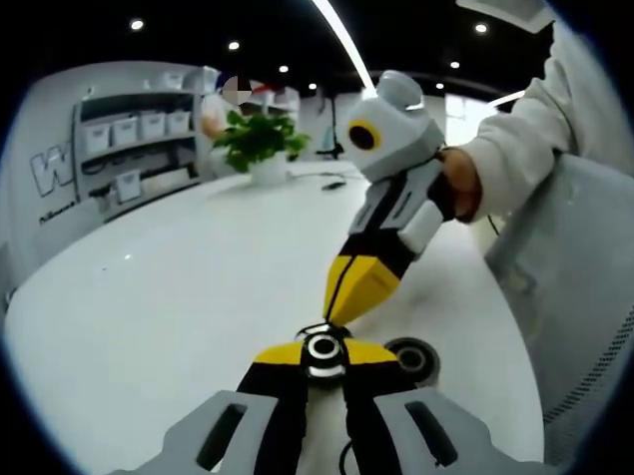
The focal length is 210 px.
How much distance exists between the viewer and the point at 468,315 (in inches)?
5.79

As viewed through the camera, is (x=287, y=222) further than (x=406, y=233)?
Yes

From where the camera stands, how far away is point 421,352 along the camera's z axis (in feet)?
0.34

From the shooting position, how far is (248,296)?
19.7cm

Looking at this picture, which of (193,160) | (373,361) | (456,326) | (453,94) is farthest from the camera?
(453,94)

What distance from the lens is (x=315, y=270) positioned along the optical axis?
0.23 metres

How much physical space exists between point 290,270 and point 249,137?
23.62 inches

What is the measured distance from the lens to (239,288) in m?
0.21

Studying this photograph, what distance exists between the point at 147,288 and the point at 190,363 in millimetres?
149

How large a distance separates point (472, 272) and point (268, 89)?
4.00 meters

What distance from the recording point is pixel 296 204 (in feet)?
1.62

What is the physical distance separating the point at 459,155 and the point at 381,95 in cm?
8.5

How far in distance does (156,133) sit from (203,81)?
3.170 ft

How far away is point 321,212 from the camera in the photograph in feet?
1.39

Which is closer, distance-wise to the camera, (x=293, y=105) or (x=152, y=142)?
(x=152, y=142)

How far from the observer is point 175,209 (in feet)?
1.89

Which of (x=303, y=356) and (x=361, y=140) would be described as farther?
(x=361, y=140)

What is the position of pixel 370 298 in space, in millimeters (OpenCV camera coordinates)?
(32, 37, 121)

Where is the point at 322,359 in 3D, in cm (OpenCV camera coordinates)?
(0.3, 7.2, 11.1)

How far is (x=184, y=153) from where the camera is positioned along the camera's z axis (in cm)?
224.6

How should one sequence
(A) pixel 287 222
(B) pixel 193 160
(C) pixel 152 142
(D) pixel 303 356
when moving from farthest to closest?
1. (B) pixel 193 160
2. (C) pixel 152 142
3. (A) pixel 287 222
4. (D) pixel 303 356

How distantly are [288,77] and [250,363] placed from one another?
16.914ft

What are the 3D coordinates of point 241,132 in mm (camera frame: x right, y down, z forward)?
(-262, -364, 639)
